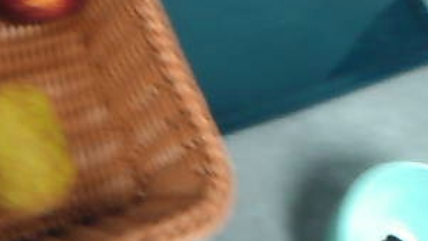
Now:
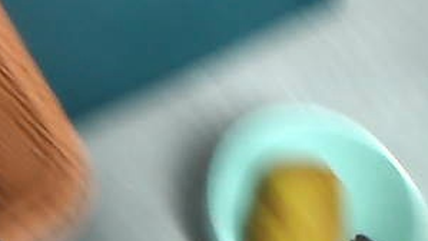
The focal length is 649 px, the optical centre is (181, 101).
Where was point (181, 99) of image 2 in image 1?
[300, 127]
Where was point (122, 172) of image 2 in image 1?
[242, 186]
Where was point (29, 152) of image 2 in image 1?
[180, 157]
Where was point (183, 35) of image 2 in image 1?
[309, 67]
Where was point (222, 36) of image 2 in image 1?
[344, 74]
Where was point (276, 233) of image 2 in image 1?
out of view
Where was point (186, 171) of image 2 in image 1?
[299, 195]
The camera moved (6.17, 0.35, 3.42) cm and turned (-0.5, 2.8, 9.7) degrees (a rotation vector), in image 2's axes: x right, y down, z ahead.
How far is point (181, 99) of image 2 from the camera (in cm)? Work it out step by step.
In image 1: (300, 127)
Lens distortion: small
With the camera's turn undone = (300, 127) rotated by (0.5, -2.8, -9.7) degrees = (270, 104)
Shift in x = 270 - 181 = 89 px
Pixels from centre = 270 - 181 = 89 px
Depth = (focal length * move right - pixels from centre * move ahead) / shift = (649 * 6.17 - 89 * 3.42) / 89 = (4004.33 - 304.38) / 89 = 3699.95 / 89 = 41.6 cm
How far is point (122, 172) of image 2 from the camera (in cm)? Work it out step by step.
In image 1: (242, 186)
Lens distortion: small
With the camera's turn undone = (242, 186) rotated by (0.5, -2.8, -9.7) degrees = (223, 171)
Shift in x = 223 - 122 = 101 px
Pixels from centre = 223 - 181 = 42 px
Depth = (focal length * move right - pixels from centre * move ahead) / shift = (649 * 6.17 - 42 * 3.42) / 101 = (4004.33 - 143.64) / 101 = 3860.69 / 101 = 38.2 cm
